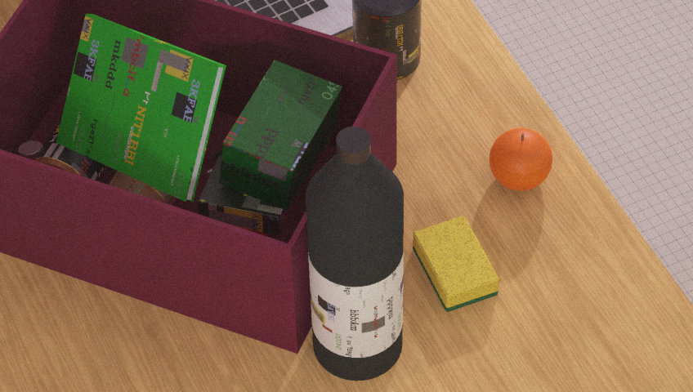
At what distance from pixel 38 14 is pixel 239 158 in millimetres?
291

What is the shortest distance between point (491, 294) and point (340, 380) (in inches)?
7.05

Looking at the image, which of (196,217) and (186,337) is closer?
(196,217)

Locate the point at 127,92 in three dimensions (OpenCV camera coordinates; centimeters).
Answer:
(-21.5, -10.2, 198.6)

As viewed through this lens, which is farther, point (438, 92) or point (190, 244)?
point (438, 92)

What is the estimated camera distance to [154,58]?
1962 mm

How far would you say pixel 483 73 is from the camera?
220.5 centimetres

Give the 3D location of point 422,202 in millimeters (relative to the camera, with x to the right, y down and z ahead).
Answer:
(78, 6, 2094)

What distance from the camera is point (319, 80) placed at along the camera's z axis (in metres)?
2.01

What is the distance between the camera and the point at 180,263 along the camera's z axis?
6.364 feet

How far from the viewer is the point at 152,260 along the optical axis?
6.416ft

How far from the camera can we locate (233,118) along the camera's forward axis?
7.106 ft

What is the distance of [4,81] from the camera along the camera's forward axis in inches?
80.79

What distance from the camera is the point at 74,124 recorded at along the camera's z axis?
2.04 metres

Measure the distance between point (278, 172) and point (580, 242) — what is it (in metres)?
0.33

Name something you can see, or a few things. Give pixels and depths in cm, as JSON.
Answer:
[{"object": "sponge", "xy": [455, 263], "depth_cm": 200.9}, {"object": "bottle", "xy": [355, 260], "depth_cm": 180.6}]

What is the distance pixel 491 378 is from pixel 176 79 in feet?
1.38

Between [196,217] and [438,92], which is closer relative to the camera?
[196,217]
